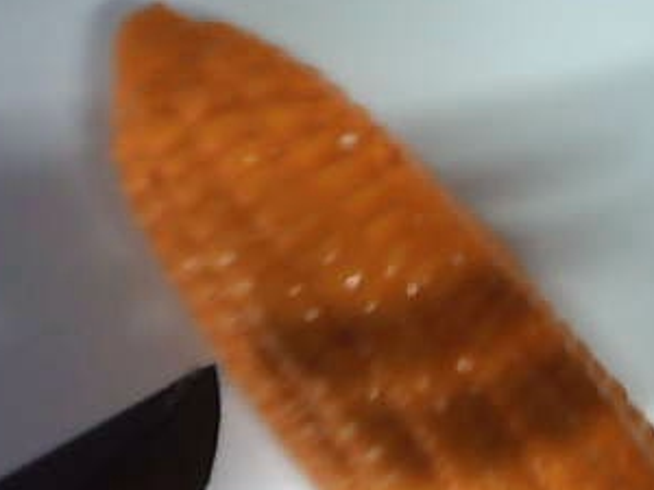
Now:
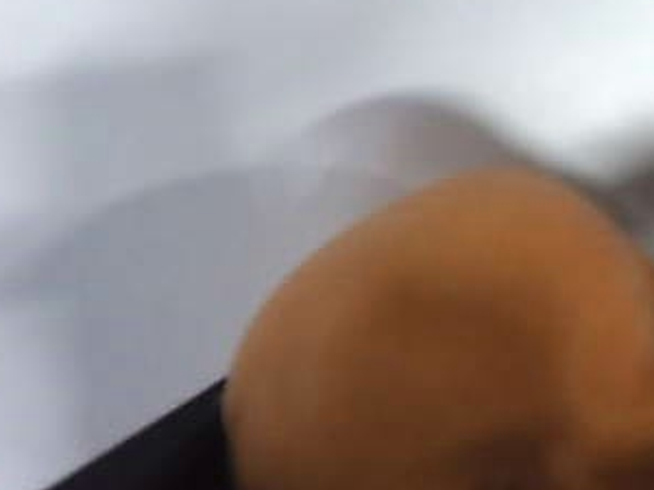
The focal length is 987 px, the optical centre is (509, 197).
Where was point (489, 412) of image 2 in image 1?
out of view
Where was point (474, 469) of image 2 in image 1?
out of view
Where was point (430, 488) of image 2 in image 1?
out of view
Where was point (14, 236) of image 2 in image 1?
out of view
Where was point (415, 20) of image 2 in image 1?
out of view
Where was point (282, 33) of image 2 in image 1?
out of view
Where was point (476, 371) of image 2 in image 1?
out of view
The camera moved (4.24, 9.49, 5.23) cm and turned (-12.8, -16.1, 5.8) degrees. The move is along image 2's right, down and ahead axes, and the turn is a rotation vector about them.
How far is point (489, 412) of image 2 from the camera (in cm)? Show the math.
Same point in image 1: out of view, so can't triangulate
Depth by eye ≈ 9.2 cm
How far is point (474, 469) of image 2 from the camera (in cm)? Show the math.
Same point in image 1: out of view, so can't triangulate
Depth by eye ≈ 8.9 cm
